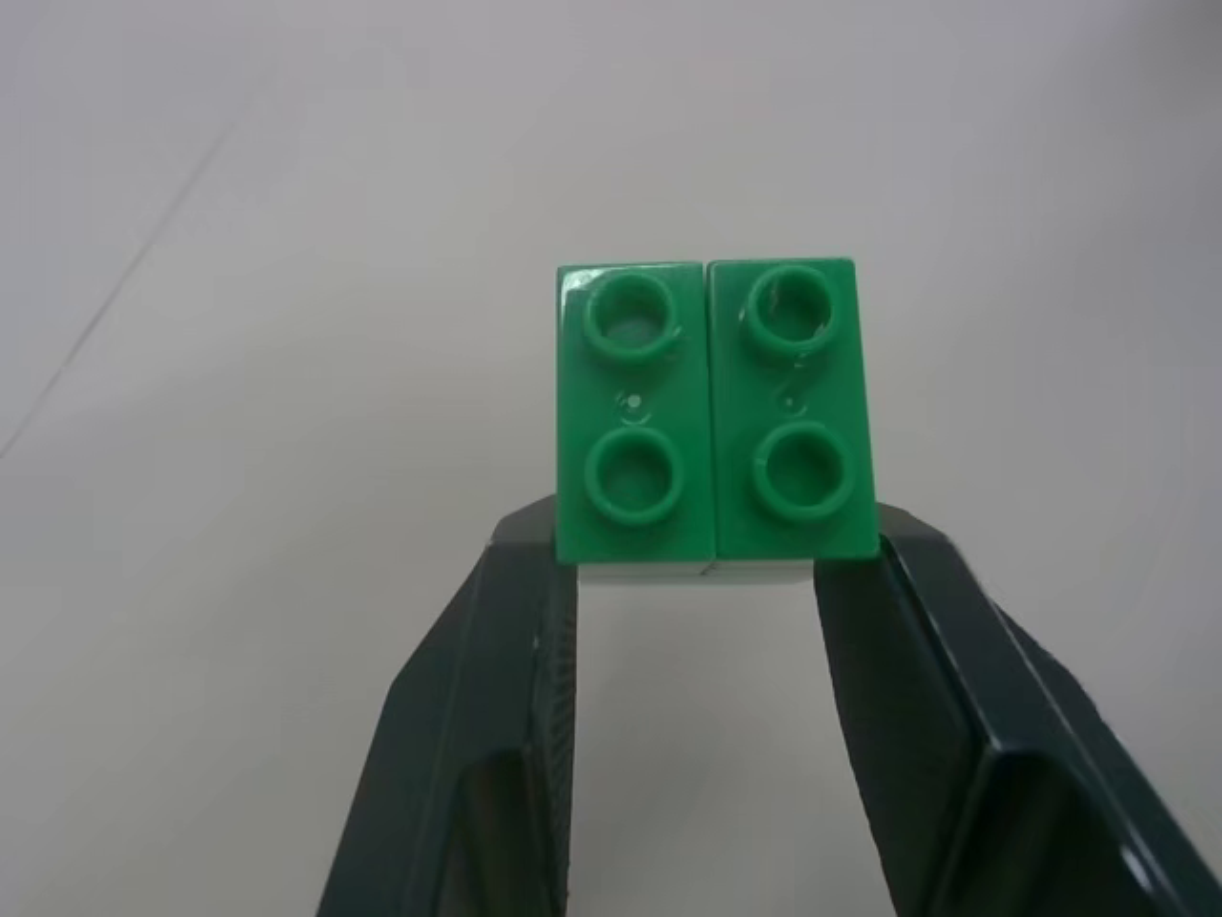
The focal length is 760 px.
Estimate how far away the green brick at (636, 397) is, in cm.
7.9
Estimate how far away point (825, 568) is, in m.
0.089
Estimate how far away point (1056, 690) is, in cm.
6.1
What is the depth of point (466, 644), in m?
0.067
